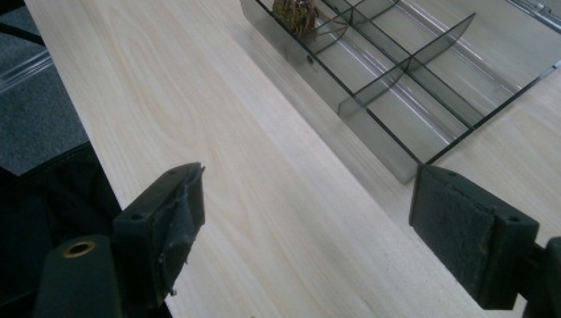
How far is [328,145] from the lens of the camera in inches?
7.76

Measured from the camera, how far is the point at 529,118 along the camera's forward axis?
192mm

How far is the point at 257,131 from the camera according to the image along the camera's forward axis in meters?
0.206

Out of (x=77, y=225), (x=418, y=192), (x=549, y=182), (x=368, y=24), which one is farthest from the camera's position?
(x=77, y=225)

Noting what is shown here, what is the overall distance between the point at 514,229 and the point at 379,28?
20.5 cm

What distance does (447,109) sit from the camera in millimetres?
196

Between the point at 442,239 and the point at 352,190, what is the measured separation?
10.1cm

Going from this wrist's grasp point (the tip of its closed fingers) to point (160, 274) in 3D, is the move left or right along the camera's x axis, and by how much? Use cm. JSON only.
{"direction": "left", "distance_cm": 3.7}

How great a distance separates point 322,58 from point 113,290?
0.208 meters

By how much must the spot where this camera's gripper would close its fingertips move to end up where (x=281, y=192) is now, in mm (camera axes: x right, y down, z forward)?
(-8, 16, 75)

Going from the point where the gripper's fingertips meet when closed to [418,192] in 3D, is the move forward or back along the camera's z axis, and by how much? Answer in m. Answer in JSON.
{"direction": "back", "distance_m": 0.018}

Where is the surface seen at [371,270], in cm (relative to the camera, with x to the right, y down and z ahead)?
(5.3, 6.5, 16.5)

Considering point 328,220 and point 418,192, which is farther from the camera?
point 328,220

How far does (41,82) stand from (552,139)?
4.708ft

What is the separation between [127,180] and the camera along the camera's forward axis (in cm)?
20.0

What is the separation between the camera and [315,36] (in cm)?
21.2

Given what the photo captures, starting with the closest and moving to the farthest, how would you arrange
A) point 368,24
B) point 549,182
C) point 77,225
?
point 549,182
point 368,24
point 77,225

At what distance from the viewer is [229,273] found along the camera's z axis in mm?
171

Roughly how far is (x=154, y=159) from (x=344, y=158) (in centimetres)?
13.4

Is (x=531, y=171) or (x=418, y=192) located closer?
(x=418, y=192)

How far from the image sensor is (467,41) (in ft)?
0.713

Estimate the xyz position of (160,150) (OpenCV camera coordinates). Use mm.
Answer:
(-86, -6, 207)

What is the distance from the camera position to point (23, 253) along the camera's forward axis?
268mm

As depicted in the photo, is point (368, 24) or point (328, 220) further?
point (368, 24)

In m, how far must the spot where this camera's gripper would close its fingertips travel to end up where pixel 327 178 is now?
0.079

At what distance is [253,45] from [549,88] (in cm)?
21.8

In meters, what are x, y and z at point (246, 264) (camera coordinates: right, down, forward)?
(-0.020, 0.063, 0.173)
